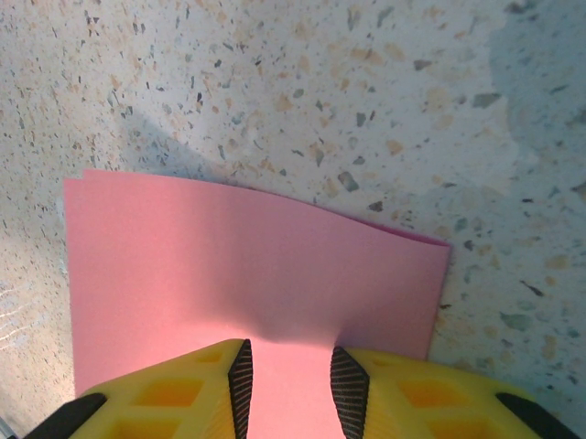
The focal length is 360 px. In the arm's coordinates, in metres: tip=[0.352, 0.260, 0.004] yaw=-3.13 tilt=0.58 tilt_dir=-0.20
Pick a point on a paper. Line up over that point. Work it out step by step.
Paper: pixel (184, 265)
Where the gripper would land: (300, 355)
Error right in the image ≈ -0.039 m
Error up in the image ≈ 0.016 m
Image right, in the arm's axes = (cos(yaw), sin(yaw)) = (cos(-3.13), sin(-3.13)) = (-1.000, -0.012)
Image up, in the arm's axes = (-sin(yaw), cos(yaw)) = (0.012, -1.000)
Move = error right × image right + error up × image up = -0.039 × (-1.000, -0.012) + 0.016 × (0.012, -1.000) = (0.039, -0.016) m
Goal = tip + move = (0.352, 0.260) + (0.039, -0.016) = (0.391, 0.244) m
Distance to move = √(0.039² + (-0.016)²) = 0.042 m
Lined up before the move (within 0.02 m)? 0.042 ≥ 0.02, so no
